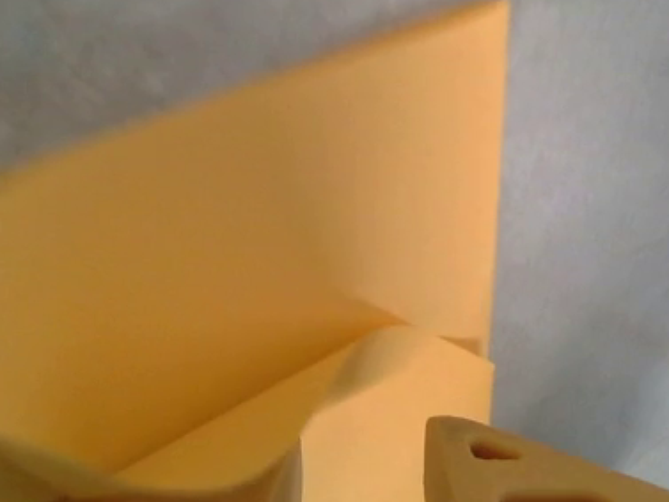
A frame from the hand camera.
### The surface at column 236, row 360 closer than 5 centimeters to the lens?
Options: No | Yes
No

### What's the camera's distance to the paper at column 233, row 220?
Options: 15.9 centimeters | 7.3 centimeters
7.3 centimeters

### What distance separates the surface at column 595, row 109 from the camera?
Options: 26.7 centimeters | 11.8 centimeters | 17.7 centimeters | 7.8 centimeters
11.8 centimeters

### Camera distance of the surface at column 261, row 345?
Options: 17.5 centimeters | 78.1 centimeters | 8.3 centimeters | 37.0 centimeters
8.3 centimeters

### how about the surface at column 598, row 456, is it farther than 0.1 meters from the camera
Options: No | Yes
Yes

